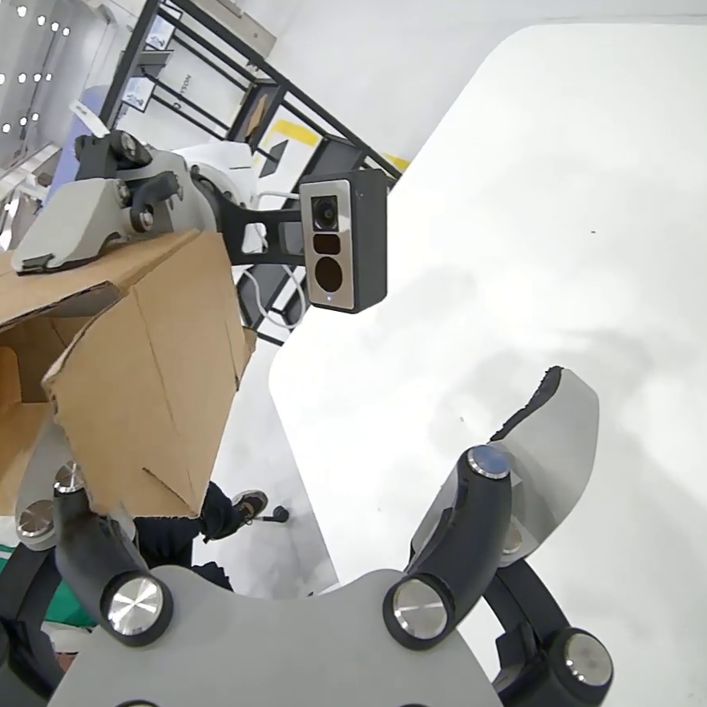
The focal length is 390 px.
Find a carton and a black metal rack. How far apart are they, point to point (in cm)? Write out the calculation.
Carton: at (95, 359), depth ~ 8.9 cm
Black metal rack: at (355, 156), depth ~ 120.3 cm
Gap across the image ~ 64.0 cm
Depth gap = 120.3 - 8.9 = 111.4 cm
Distance = sqrt(gap across the image**2 + depth gap**2) = sqrt(64.0**2 + 111.4**2) = 128.5 cm
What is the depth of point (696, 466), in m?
0.21
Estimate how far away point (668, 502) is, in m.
0.22
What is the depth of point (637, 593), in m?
0.22
